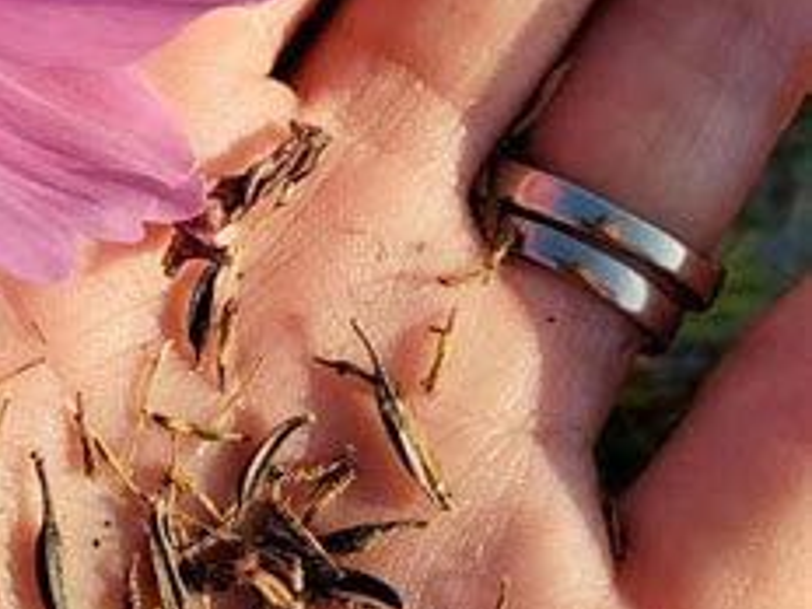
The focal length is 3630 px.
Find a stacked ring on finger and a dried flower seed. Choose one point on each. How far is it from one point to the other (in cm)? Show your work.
Stacked ring on finger: pixel (603, 246), depth ≈ 28.7 cm
Dried flower seed: pixel (50, 565), depth ≈ 26.9 cm
Gap across the image ≈ 5.0 cm
Depth gap = 28.7 - 26.9 = 1.8 cm
Straight-line distance = sqrt(gap across the image^2 + depth gap^2) = sqrt(5.0^2 + 1.8^2) = 5.3 cm
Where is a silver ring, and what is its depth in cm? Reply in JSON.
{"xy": [610, 229], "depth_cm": 28.7}
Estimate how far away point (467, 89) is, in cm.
29.0
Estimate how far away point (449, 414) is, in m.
0.28
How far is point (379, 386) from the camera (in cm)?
28.0
